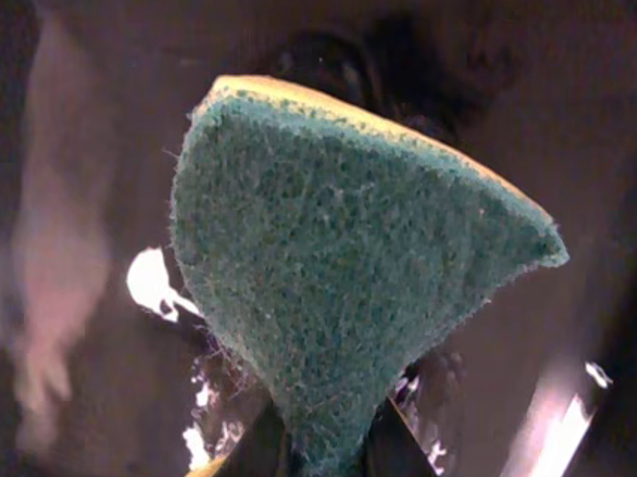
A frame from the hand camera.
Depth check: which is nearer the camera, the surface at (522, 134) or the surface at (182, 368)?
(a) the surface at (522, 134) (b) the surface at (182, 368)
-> a
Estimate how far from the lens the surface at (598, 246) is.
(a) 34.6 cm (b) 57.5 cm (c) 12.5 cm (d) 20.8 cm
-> c
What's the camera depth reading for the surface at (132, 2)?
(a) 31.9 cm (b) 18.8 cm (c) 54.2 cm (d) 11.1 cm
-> d
